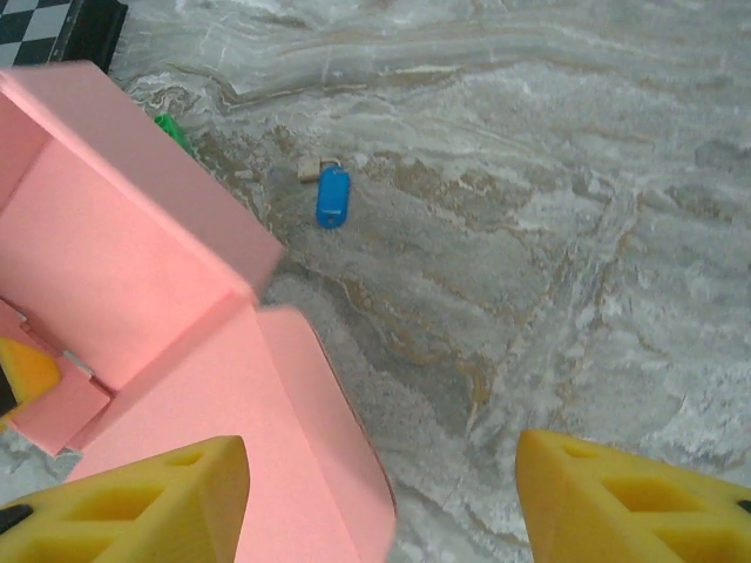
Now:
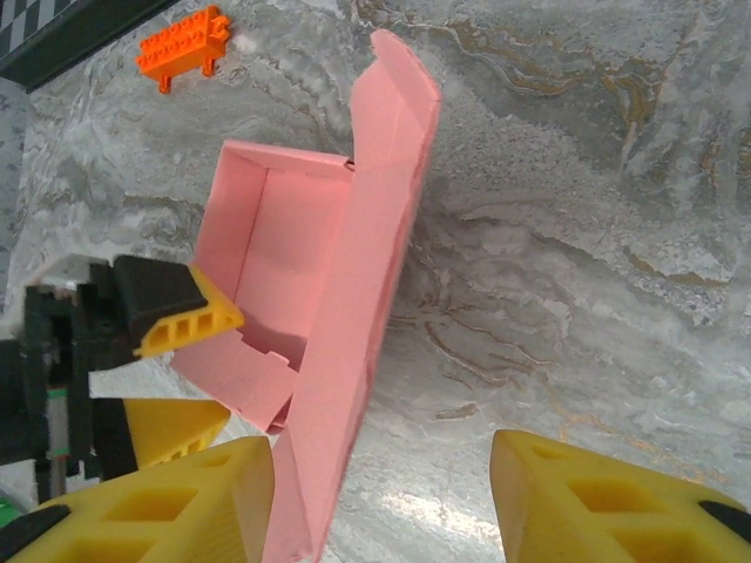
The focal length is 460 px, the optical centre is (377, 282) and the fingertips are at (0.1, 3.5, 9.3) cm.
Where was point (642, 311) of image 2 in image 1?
[477, 561]
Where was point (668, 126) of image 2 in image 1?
[498, 411]
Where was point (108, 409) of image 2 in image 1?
out of view
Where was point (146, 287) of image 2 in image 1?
out of view
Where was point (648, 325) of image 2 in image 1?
out of view
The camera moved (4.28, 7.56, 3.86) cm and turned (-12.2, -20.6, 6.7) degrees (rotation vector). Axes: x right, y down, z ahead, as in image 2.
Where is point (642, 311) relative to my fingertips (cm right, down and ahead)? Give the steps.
In image 1: (477, 561)
Lens distortion: small
Corrected for the turn = (477, 561) rotated by (12.2, 20.6, -6.7) degrees = (683, 450)
Disparity in y = 450 - 311 = 139 px
Pixels from centre = 450 - 282 = 168 px
Depth = (focal length · move down - pixels from centre · move ahead) / disparity = (460 · 7.56 - 168 · 3.86) / 139 = (3477.6 - 648.48) / 139 = 2829.12 / 139 = 20.4 cm
Right of the camera = (x - centre x) · depth / focal length = (642 - 377) · 20.4 / 460 = 11.8 cm
Down from the camera = (y - centre y) · depth / focal length = (311 - 282) · 20.4 / 460 = 1.3 cm
Offset = (right, down, depth) - fingertips = (11.8, 1.3, 20.4) - (0.1, 3.5, 9.3) = (11.7, -2.2, 11.1) cm
Between the fingers? no
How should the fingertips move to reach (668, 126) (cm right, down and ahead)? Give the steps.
In image 1: (498, 411)
Lens distortion: small
Corrected for the turn = (498, 411) rotated by (12.2, 20.6, -6.7) degrees = (706, 295)
Disparity in y = 295 - 126 = 169 px
Pixels from centre = 295 - 282 = 13 px
Depth = (focal length · move down - pixels from centre · move ahead) / disparity = (460 · 7.56 - 13 · 3.86) / 169 = (3477.6 - 50.18) / 169 = 3427.42 / 169 = 20.3 cm
Right of the camera ≈ 13.0 cm
Down from the camera ≈ -7.0 cm
Offset = (right, down, depth) - fingertips = (13.0, -7.0, 20.3) - (0.1, 3.5, 9.3) = (12.9, -10.5, 11.0) cm
Between the fingers? no
